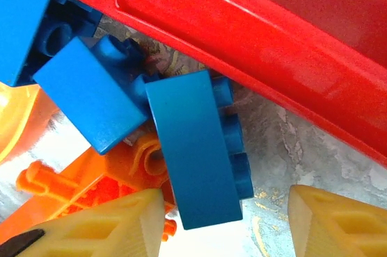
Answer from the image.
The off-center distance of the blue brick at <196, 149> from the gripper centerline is 1 cm left.
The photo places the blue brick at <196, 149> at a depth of 8 cm.
